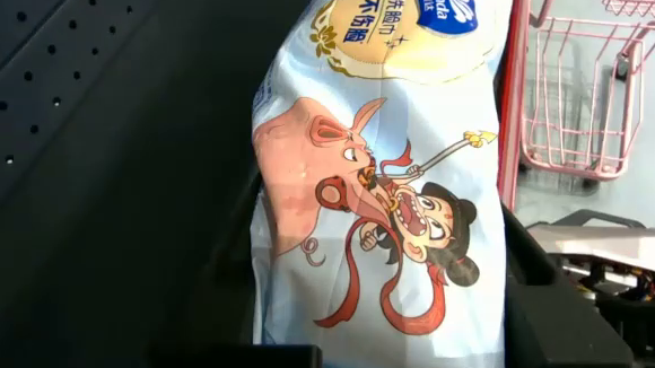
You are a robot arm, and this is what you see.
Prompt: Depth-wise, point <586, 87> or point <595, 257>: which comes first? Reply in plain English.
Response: Between point <586, 87> and point <595, 257>, the one closer to the camera is point <595, 257>.

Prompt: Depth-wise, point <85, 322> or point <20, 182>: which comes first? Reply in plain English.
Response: Between point <85, 322> and point <20, 182>, the one closer to the camera is point <85, 322>.

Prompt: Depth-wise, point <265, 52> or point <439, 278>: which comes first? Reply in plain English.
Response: Between point <265, 52> and point <439, 278>, the one closer to the camera is point <439, 278>.

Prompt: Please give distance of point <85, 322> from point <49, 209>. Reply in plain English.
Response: The distance of point <85, 322> from point <49, 209> is about 8.1 cm.

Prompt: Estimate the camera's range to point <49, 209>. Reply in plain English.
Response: The distance between the lens and point <49, 209> is 24.3 cm.

